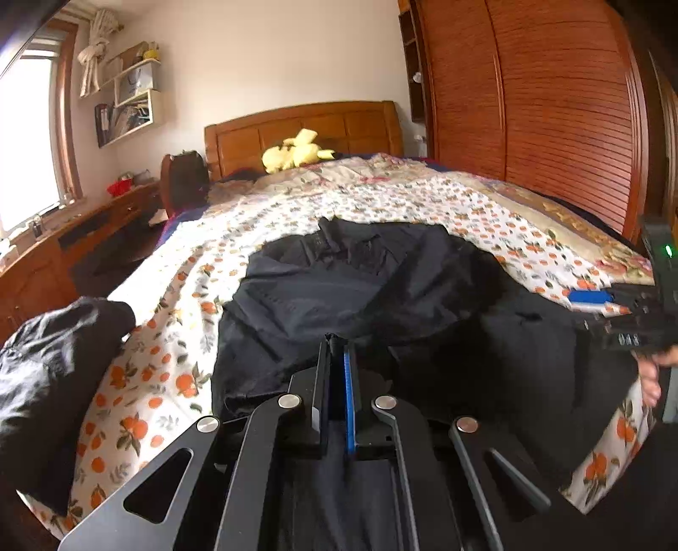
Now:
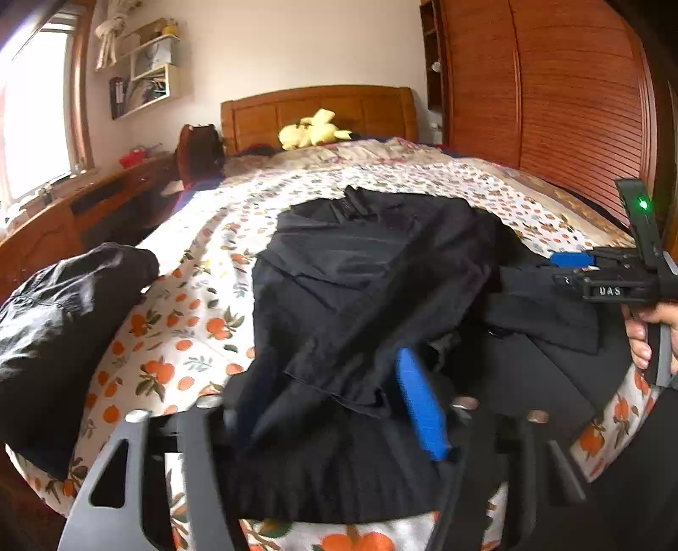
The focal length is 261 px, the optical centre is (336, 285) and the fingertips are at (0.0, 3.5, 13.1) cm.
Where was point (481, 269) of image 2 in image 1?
[457, 316]
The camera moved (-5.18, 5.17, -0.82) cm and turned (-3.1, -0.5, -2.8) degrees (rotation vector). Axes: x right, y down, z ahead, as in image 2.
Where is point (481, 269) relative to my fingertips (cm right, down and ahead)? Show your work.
In image 1: (457, 316)
Lens distortion: too large to triangulate
Estimated depth ~ 28.1 cm
Right of the camera ~ 17.5 cm
Down from the camera ~ -1.8 cm
Offset = (right, down, depth) - fingertips = (17.5, -1.8, 28.1) - (0.0, 3.5, 13.1) = (17.5, -5.3, 15.0) cm
Between the fingers? no
